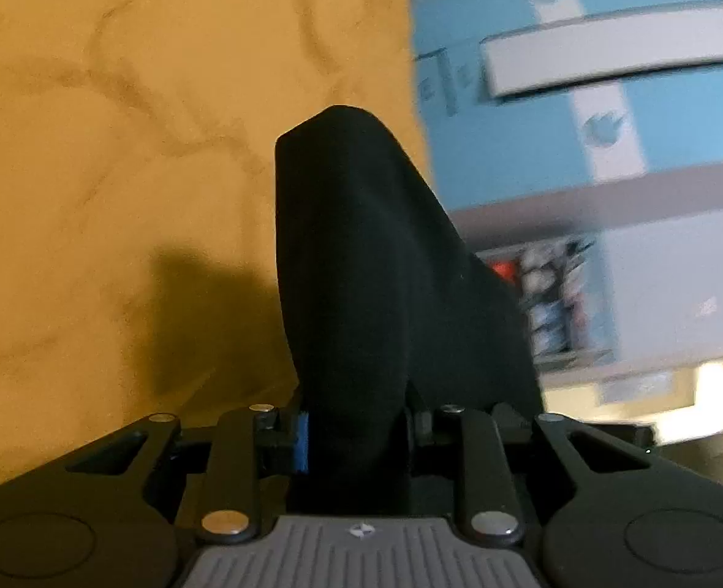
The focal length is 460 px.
What is the depth value of the yellow blanket at 52,148?
A. 0.10 m
B. 0.16 m
Answer: B. 0.16 m
what depth is the surface at 598,121 at
A. 3.01 m
B. 1.50 m
Answer: B. 1.50 m
What's the distance from my viewpoint to the surface at 622,41?
A. 0.89 m
B. 0.53 m
C. 1.50 m
D. 0.32 m
Answer: C. 1.50 m
Along the viewing direction, how far away is the surface at 170,132?
A. 0.23 m
B. 0.11 m
C. 0.05 m
Answer: A. 0.23 m
Guess how far the surface at 380,8 is from the lens.
A. 1.34 m
B. 0.39 m
C. 0.72 m
D. 0.21 m
Answer: C. 0.72 m
Find the distance between the surface at 451,166 and the camera.
A. 3.63 m
B. 7.45 m
C. 15.28 m
D. 1.77 m
Answer: D. 1.77 m
In the actual world, the surface at 622,41 is how far from the yellow blanket at 52,148?
A. 2.09 m
B. 1.17 m
Answer: A. 2.09 m
how far is it the surface at 598,121 to the surface at 451,166
A. 1.28 m
B. 0.63 m
Answer: B. 0.63 m
